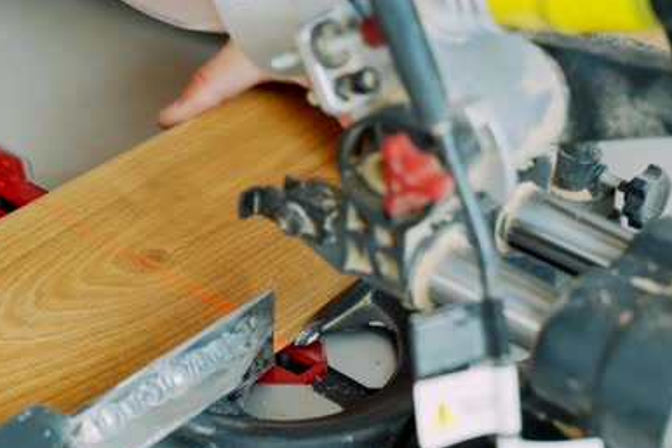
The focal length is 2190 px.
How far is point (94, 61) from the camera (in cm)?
191.3
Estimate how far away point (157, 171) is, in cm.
157.3
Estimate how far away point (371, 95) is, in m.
1.19
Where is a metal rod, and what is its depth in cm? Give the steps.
Position in the image: (512, 283)
Edges: (434, 257), (547, 316)
Apparent span = √((547 - 434)² + (316 - 257)²) = 127 px
Actual span ≈ 7.1 cm
Distance = focal length · actual span / apparent span = 2190 · 7.1 / 127 = 122.4 cm
